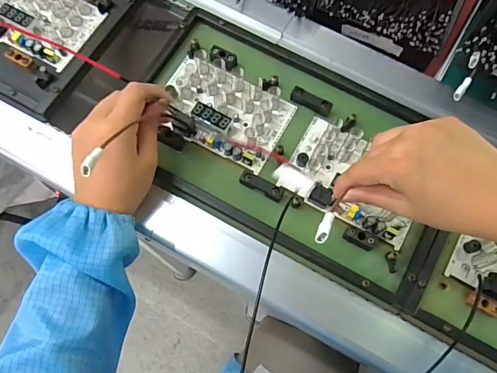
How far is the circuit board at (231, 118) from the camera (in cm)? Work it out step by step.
Edges: (168, 79), (280, 138)
True span ≈ 13.4 cm
Span in pixels = √((280 − 168)² + (138 − 79)²) = 127 px
Focal length ≈ 390 px
Depth = focal length × true span ÷ span in pixels = 390 × 13.4 ÷ 127 = 41.1 cm
